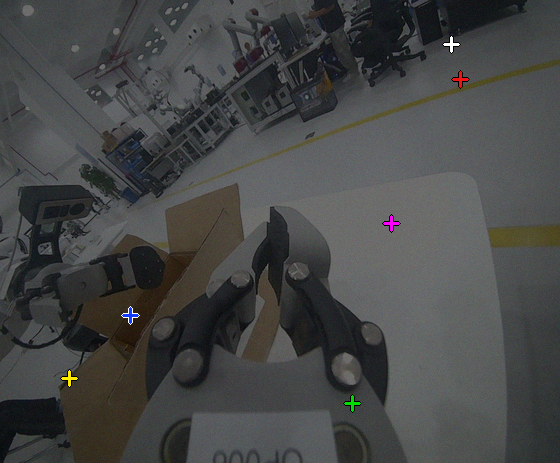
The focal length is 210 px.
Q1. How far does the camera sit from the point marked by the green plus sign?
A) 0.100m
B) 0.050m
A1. B)

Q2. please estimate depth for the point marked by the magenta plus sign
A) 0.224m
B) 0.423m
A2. B)

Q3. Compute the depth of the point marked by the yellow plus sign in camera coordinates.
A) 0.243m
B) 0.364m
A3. B)

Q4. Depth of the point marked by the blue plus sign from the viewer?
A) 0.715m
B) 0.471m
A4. B)

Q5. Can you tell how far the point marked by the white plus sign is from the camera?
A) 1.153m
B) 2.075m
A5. B)

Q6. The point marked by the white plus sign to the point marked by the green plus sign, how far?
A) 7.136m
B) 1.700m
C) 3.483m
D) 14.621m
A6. C)

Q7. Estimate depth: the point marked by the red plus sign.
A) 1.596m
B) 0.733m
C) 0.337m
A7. A)

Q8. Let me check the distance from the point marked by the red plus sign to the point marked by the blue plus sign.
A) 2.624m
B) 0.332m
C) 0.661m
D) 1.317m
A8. A)

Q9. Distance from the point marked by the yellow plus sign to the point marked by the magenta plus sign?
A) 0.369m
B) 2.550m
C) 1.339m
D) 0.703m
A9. D)

